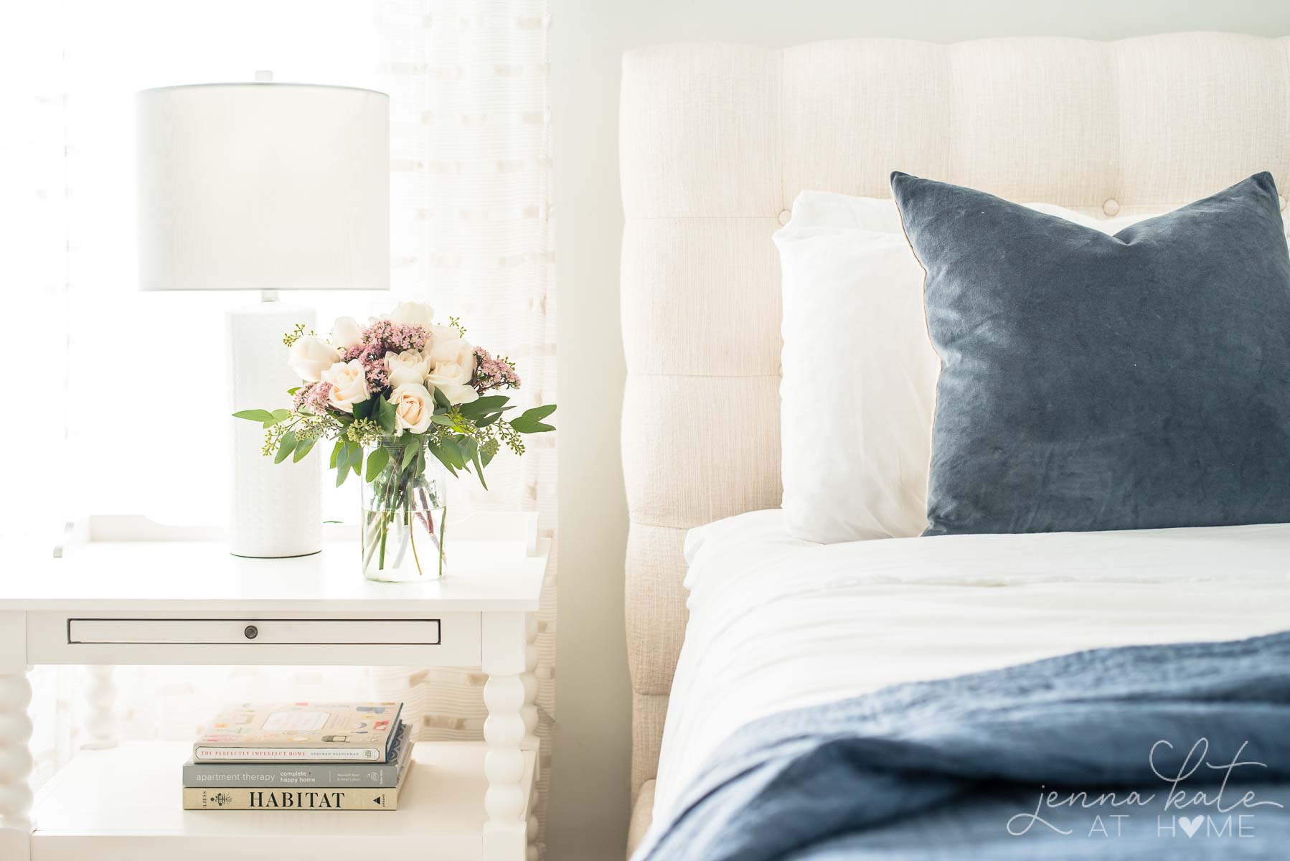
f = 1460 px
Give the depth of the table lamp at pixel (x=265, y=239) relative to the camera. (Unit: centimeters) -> ~177.2 centimeters
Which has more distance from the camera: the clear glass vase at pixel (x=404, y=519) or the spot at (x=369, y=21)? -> the spot at (x=369, y=21)
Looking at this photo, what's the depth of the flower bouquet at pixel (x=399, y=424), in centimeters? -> ~173.1 centimeters
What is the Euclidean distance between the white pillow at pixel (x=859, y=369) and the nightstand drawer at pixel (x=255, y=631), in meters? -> ~0.793 meters
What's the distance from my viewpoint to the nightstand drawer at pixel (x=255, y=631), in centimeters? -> ~176.5 centimeters
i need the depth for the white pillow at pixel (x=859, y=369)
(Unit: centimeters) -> ~175.6 centimeters
